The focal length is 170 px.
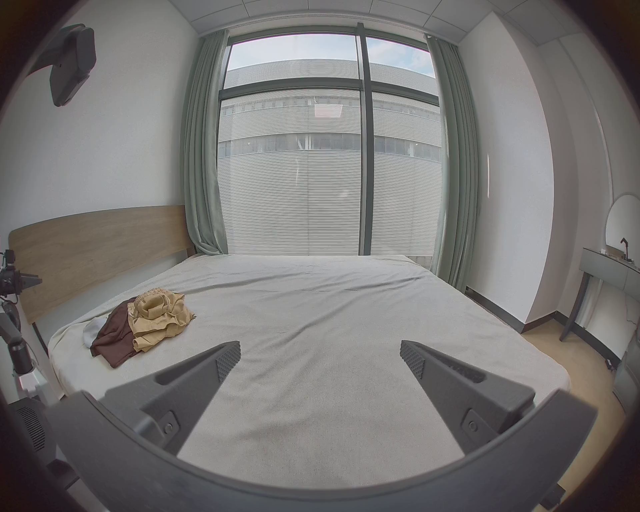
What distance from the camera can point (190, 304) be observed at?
0.647 m

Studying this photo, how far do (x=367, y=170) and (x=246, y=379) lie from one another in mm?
1534

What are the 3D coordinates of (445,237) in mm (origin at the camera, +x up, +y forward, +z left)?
(170, 1350, -1138)

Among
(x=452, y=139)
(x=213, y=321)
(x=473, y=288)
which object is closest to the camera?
(x=213, y=321)

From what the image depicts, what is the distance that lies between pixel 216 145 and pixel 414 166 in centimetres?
183.1

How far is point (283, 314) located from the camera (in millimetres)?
635

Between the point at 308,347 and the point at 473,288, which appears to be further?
the point at 473,288

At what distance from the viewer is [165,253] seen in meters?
1.061

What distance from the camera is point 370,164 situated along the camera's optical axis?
4.327ft

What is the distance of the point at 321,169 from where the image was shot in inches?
57.19

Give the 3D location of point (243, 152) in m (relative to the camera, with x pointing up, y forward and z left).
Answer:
(0.968, 1.385, 0.712)

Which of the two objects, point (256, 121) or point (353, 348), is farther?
point (256, 121)

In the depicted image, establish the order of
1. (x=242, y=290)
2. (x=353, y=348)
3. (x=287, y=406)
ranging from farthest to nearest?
(x=242, y=290)
(x=353, y=348)
(x=287, y=406)

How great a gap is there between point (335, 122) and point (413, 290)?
60.54 inches

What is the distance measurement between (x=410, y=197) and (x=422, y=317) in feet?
3.925

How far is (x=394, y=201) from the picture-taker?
141.6 cm

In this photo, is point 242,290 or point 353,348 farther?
point 242,290

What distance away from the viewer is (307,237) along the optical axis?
5.234 feet

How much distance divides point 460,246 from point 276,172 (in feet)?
6.046

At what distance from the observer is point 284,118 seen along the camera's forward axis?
4.335ft

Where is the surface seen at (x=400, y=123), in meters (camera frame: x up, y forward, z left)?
(1.213, 1.247, -0.743)

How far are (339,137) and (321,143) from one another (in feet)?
0.577

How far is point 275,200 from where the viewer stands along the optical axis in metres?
1.512
